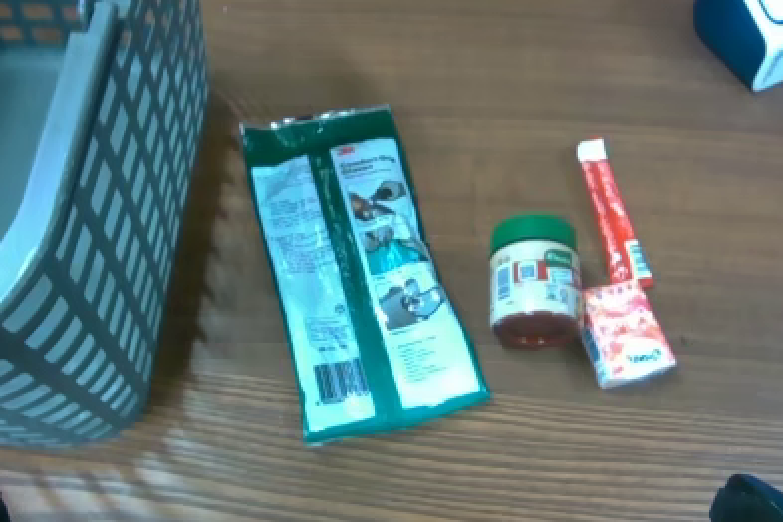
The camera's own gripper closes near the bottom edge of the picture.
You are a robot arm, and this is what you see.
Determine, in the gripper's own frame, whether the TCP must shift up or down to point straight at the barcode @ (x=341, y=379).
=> down
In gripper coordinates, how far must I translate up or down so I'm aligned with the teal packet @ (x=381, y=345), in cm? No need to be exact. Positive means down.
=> 18
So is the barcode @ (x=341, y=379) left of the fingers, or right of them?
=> left
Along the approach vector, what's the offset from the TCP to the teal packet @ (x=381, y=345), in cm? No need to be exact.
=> 35
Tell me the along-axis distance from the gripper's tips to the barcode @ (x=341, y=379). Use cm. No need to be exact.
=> 32
